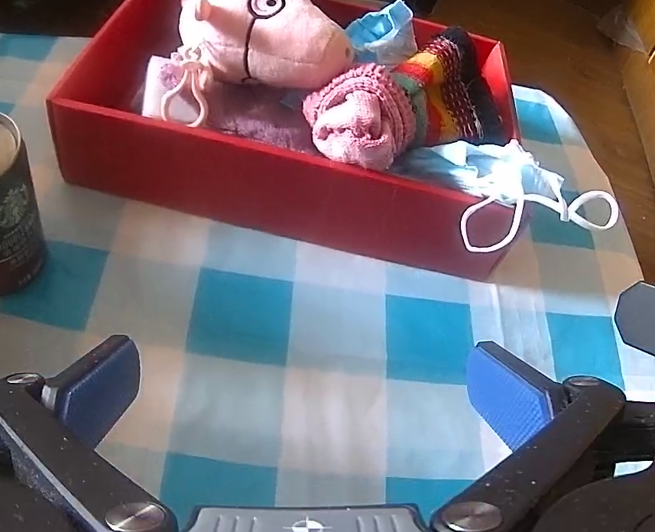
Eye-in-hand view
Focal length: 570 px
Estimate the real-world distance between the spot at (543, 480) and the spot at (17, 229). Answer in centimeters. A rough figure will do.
I'd say 27 cm.
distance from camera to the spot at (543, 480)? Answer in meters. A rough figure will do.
Roughly 0.07 m from the viewpoint.
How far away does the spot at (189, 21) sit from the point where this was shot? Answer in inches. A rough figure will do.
Around 12 in.
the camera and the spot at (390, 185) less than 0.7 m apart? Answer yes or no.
Yes
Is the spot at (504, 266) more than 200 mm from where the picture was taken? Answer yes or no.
Yes
